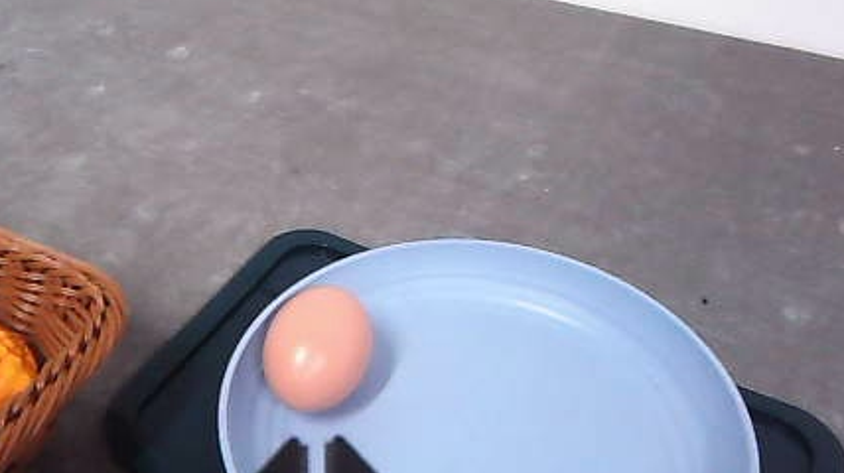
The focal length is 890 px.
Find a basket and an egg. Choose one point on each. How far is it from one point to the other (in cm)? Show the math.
Basket: pixel (4, 270), depth ≈ 37.1 cm
Egg: pixel (320, 339), depth ≈ 35.1 cm
Offset in the image plane ≈ 13.3 cm
Depth offset = 37.1 − 35.1 = 2.0 cm
Straight-line distance = √(offset in the image plane² + depth offset²) = √(13.3² + 2.0²) = 13.4 cm
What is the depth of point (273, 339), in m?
0.36
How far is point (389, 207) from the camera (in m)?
0.49
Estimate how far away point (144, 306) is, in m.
0.43
